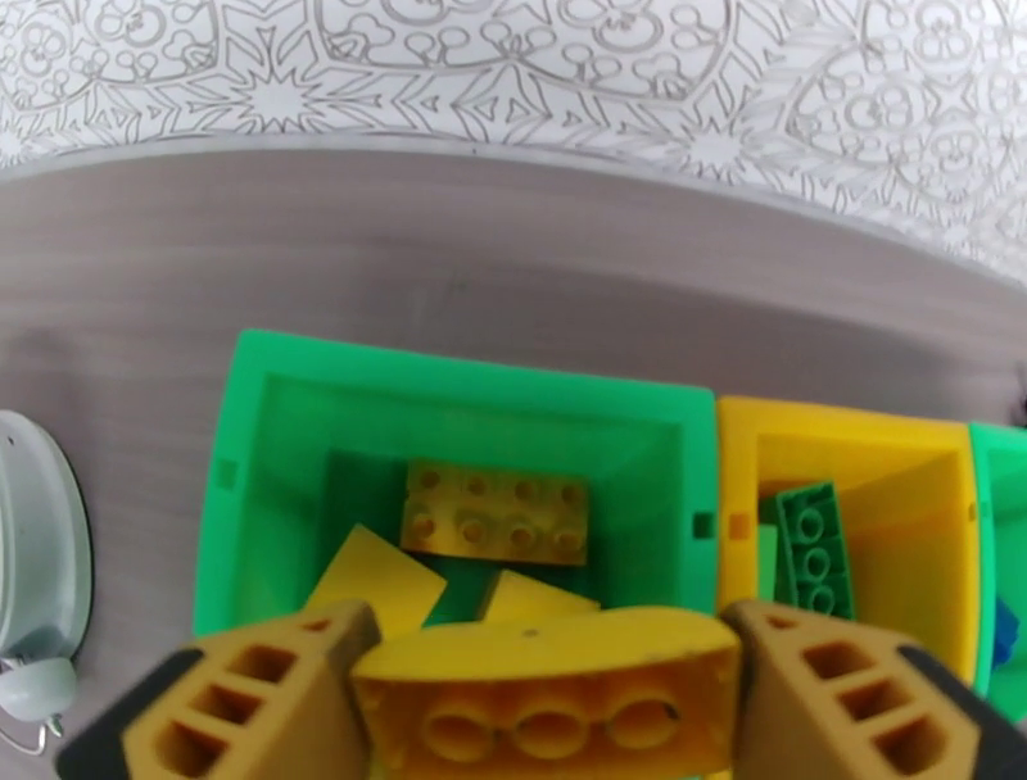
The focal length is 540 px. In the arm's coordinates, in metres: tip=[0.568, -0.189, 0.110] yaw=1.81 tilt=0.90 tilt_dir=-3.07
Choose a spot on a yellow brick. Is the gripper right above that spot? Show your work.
Yellow brick: pixel (372, 572)
Where the gripper would land: (551, 634)
Offset right in the picture ~ -0.037 m
Offset up in the picture ~ 0.011 m
Picture right, in the arm's axes = (cos(yaw), sin(yaw)) = (cos(1.81), sin(1.81)) = (-0.237, 0.972)
Picture up, in the arm's axes = (-sin(yaw), cos(yaw)) = (-0.972, -0.237)
Move = offset right * picture right + offset up * picture up = -0.037 * (-0.237, 0.972) + 0.011 * (-0.972, -0.237) = (-0.002, -0.039) m
New position = tip + move = (0.568, -0.189) + (-0.002, -0.039) = (0.566, -0.228) m
Distance to move = sqrt((-0.002)**2 + (-0.039)**2) = 0.039 m
Lined up (within 0.02 m)? 0.039 >= 0.02, so no
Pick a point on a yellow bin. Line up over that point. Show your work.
Yellow bin: pixel (900, 472)
Where the gripper would land: (551, 634)
Offset right in the picture ~ 0.155 m
Offset up in the picture ~ 0.041 m
Picture right, in the arm's axes = (cos(yaw), sin(yaw)) = (cos(1.81), sin(1.81)) = (-0.237, 0.972)
Picture up, in the arm's axes = (-sin(yaw), cos(yaw)) = (-0.972, -0.237)
Move = offset right * picture right + offset up * picture up = 0.155 * (-0.237, 0.972) + 0.041 * (-0.972, -0.237) = (-0.077, 0.141) m
New position = tip + move = (0.568, -0.189) + (-0.077, 0.141) = (0.491, -0.048) m
Distance to move = sqrt((-0.077)**2 + 0.141**2) = 0.161 m
Lined up before moving (within 0.02 m)? 0.161 >= 0.02, so no
